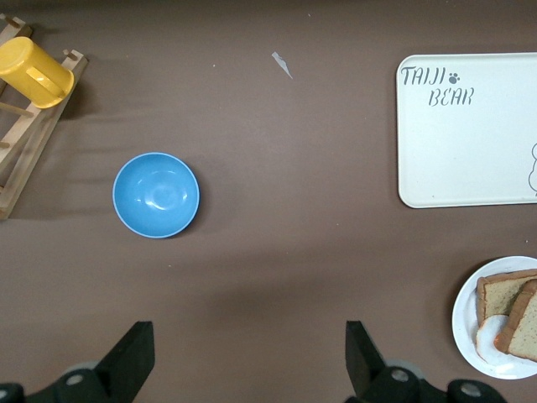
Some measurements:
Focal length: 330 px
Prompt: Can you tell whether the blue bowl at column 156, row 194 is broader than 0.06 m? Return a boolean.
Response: true

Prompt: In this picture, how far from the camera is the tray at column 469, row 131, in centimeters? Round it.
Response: The camera is 57 cm from the tray at column 469, row 131.

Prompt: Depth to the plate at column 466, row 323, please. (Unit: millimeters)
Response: Roughly 568 mm from the viewpoint.

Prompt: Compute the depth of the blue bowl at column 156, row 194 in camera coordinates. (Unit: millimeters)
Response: The depth is 544 mm.

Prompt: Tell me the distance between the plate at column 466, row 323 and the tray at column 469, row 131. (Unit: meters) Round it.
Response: About 0.34 m, straight-line.

